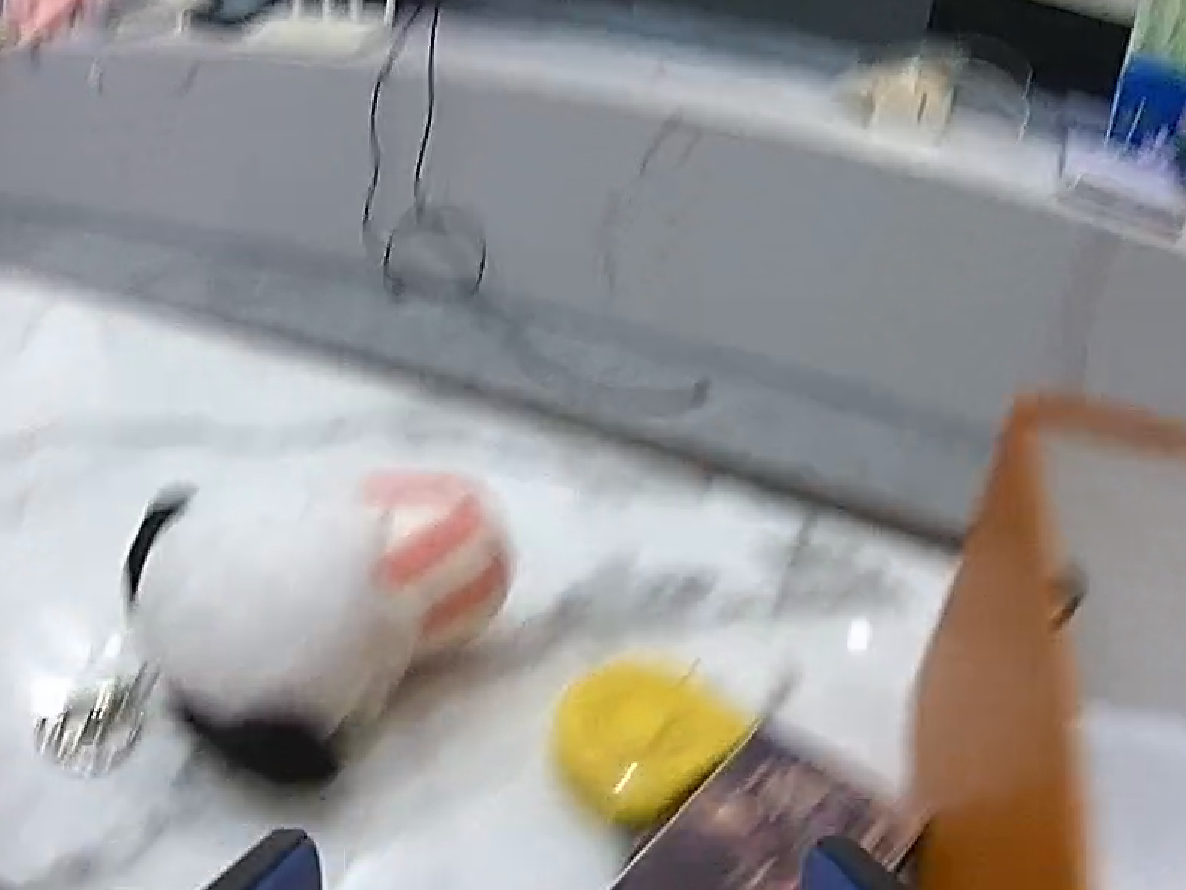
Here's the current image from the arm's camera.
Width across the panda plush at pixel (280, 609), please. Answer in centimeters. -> roughly 10.7cm
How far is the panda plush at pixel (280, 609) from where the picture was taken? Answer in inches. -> Looks like 11.9in.
